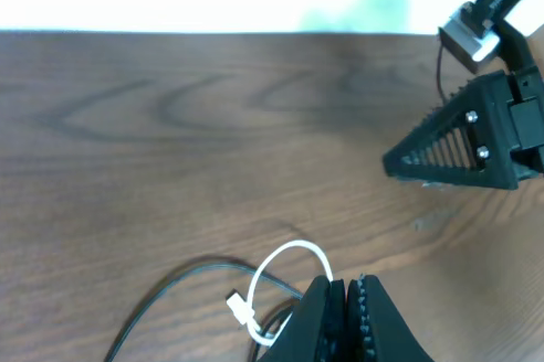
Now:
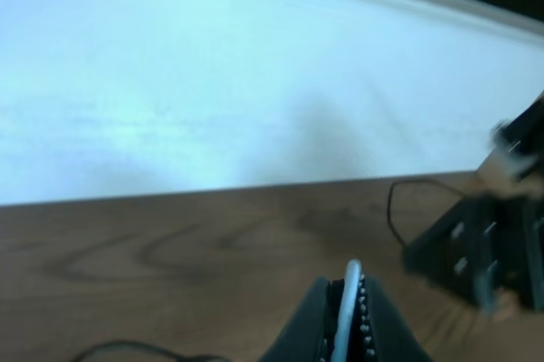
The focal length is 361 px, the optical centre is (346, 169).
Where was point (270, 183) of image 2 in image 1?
[304, 28]
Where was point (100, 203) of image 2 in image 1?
[90, 37]
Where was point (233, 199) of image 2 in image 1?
[262, 45]
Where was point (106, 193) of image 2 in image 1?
[97, 23]
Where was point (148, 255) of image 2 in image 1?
[166, 110]
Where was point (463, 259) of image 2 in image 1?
moved
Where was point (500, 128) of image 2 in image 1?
moved
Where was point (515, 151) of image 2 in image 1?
moved
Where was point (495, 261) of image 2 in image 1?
moved
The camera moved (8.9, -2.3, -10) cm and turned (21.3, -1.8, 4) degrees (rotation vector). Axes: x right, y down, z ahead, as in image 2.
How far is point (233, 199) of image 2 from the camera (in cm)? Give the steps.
In image 1: (262, 45)
Lens distortion: small
Corrected for the turn = (262, 45) rotated by (-21.3, 1.8, -4) degrees = (275, 189)
Shift in x = 275 − 233 = 42 px
Pixels from centre = 275 − 346 = -71 px
Depth = (focal length × move right − pixels from centre × move ahead) ÷ shift = (361 × 8.9 − (-71) × (-10)) ÷ 42 = (3212.9 − 710) ÷ 42 = 2502.9 ÷ 42 = 59.6 cm
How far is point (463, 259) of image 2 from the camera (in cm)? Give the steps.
In image 1: it moved, so can't triangulate
Depth by eye ≈ 22.3 cm
